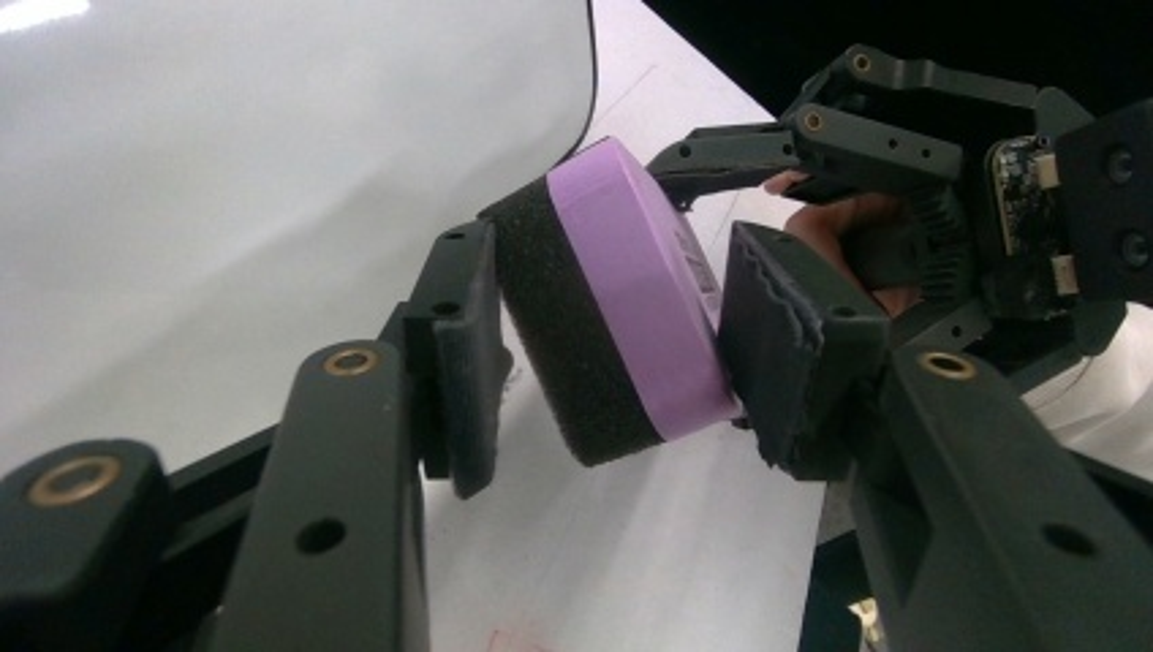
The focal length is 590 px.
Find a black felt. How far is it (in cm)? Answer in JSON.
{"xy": [575, 359], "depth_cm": 11.5}
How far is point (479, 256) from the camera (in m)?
0.099
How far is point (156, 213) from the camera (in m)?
0.165
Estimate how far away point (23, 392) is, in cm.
15.0
